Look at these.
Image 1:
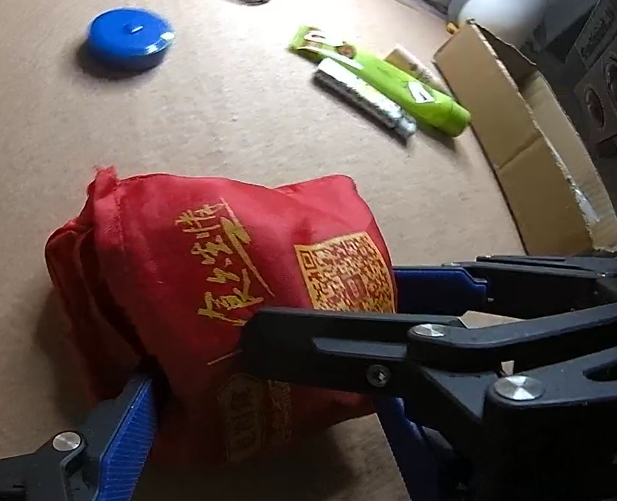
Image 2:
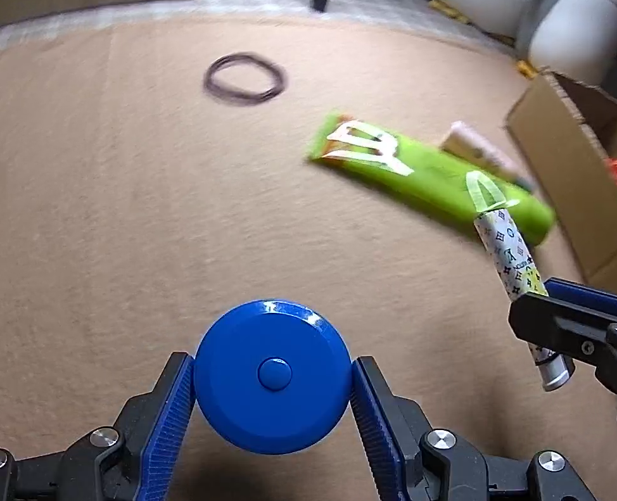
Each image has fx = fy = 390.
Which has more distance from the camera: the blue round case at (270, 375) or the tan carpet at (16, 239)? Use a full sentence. Comparing the tan carpet at (16, 239) with the blue round case at (270, 375), the object at greater depth is the tan carpet.
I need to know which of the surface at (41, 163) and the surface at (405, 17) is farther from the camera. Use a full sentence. Of the two, the surface at (41, 163) and the surface at (405, 17), the farther is the surface at (405, 17).
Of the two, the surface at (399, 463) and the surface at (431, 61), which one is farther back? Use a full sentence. Of the surface at (399, 463) and the surface at (431, 61), the more distant from the viewpoint is the surface at (431, 61).
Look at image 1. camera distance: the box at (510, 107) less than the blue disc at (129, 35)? no
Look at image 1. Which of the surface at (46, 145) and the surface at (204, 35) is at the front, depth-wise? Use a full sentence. Between the surface at (46, 145) and the surface at (204, 35), the lens is nearest to the surface at (46, 145).
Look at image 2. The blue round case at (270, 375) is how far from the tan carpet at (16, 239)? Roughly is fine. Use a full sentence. The 3D distance between the tan carpet at (16, 239) and the blue round case at (270, 375) comes to 14 cm.
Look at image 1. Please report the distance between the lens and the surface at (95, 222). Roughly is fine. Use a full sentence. The surface at (95, 222) has a depth from the camera of 10 cm.
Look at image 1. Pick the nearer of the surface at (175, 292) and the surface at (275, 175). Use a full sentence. Of the surface at (175, 292) and the surface at (275, 175), the shallower in depth is the surface at (175, 292).
